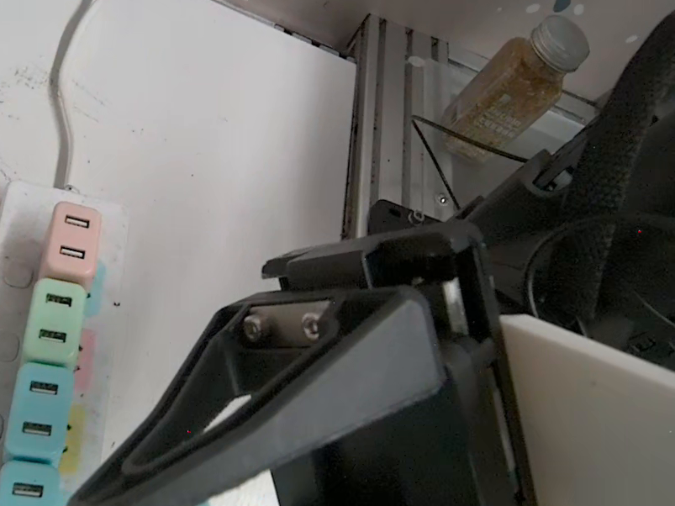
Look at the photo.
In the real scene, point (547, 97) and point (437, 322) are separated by 16 inches, point to point.
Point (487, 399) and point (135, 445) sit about 3 inches from each other.
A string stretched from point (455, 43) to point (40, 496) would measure 22 inches.
